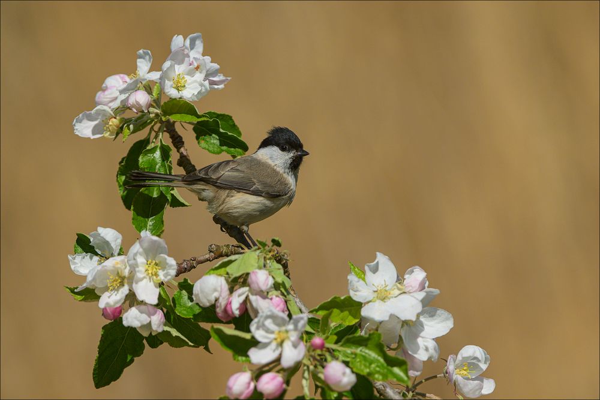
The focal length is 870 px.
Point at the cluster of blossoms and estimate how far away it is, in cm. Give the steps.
Location: (139, 90)
Endpoints: (73, 126), (210, 58)
Apparent span = √((210 - 73)² + (126 - 58)²) = 153 px
True span ≈ 9.2 cm
Depth = focal length × true span / apparent span = 870 × 9.2 / 153 = 52.3 cm
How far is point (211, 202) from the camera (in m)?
0.706
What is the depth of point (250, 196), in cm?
71.2
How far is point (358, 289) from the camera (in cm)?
43.8
